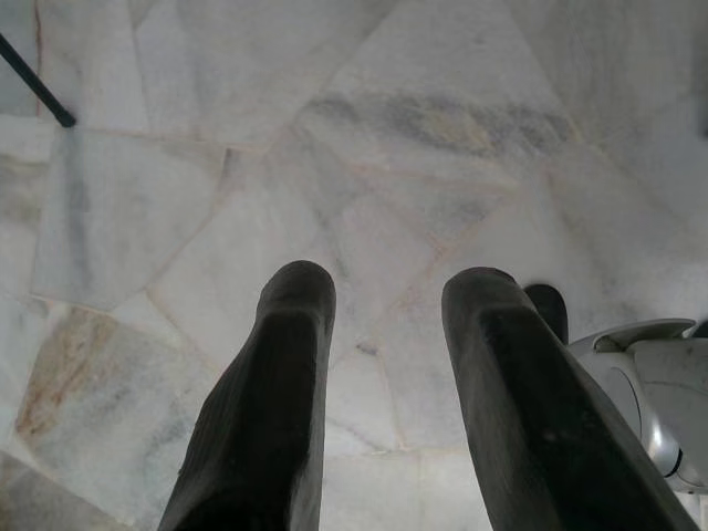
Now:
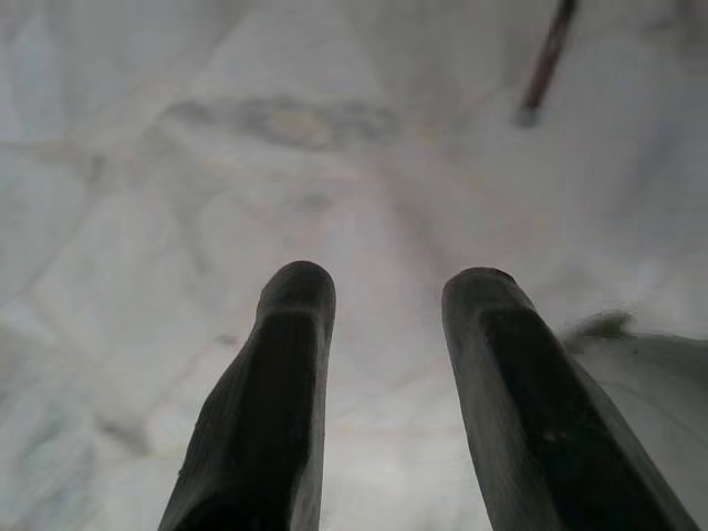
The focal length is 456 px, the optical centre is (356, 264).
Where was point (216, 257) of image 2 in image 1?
[358, 261]
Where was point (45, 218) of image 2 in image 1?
[171, 212]
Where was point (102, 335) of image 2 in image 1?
[228, 336]
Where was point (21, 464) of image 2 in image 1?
[141, 460]
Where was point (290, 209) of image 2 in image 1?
[446, 216]
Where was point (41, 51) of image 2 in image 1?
[172, 40]
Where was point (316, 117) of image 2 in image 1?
[476, 121]
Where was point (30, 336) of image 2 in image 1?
[152, 333]
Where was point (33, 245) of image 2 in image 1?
[157, 239]
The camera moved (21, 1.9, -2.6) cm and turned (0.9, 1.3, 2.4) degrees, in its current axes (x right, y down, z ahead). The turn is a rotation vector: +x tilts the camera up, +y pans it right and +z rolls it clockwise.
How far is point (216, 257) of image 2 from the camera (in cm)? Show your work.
Match in image 1: (358, 261)
Lens distortion: small
Corrected for the turn = (358, 261) rotated by (-0.9, -1.3, -2.4) degrees = (348, 268)
Shift in x = 348 - 216 = 132 px
Pixels from centre = 348 - 356 = -8 px
Depth = (focal length * move right - pixels from centre * move ahead) / shift = (456 * 21 - (-8) * (-2.6)) / 132 = (9576 - 20.8) / 132 = 9555.2 / 132 = 72.4 cm
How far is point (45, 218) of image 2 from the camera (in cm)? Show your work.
Match in image 1: (171, 212)
Lens distortion: small
Corrected for the turn = (171, 212) rotated by (-0.9, -1.3, -2.4) degrees = (157, 227)
Shift in x = 157 - 45 = 112 px
Pixels from centre = 157 - 356 = -199 px
Depth = (focal length * move right - pixels from centre * move ahead) / shift = (456 * 21 - (-199) * (-2.6)) / 112 = (9576 - 517.4) / 112 = 9058.6 / 112 = 80.9 cm
